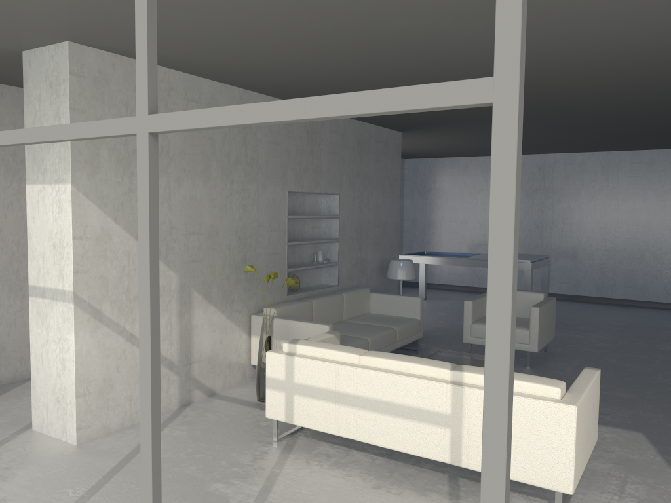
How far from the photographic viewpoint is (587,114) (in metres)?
5.87

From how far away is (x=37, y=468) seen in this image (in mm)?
3341

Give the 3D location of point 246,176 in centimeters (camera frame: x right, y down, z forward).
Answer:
(-76, -63, 492)

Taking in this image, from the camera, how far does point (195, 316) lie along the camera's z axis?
14.8 feet

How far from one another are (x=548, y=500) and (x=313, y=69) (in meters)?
3.09

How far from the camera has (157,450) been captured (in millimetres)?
1718

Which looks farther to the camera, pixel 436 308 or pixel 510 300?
pixel 436 308

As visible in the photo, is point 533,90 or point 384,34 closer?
point 384,34

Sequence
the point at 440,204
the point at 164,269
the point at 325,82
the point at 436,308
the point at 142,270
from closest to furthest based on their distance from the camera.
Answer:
the point at 142,270
the point at 164,269
the point at 325,82
the point at 436,308
the point at 440,204

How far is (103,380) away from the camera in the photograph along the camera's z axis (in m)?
3.82

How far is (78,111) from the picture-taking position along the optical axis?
357 cm

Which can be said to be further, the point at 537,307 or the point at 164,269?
the point at 537,307

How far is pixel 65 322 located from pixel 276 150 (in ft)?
7.85

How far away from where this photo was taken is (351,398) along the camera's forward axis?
3416mm

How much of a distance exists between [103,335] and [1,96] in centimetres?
240

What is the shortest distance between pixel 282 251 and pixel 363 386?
2.27 m

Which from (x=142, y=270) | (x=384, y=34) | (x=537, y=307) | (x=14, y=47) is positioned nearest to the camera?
(x=142, y=270)

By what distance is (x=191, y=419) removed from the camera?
4.15 metres

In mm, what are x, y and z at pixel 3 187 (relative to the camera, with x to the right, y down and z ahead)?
(-2752, -530, 4818)

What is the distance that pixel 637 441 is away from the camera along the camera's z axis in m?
3.85

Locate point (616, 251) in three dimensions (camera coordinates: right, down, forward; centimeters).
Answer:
(457, 1, 943)

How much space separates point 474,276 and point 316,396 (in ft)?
25.1

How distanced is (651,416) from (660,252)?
5635mm
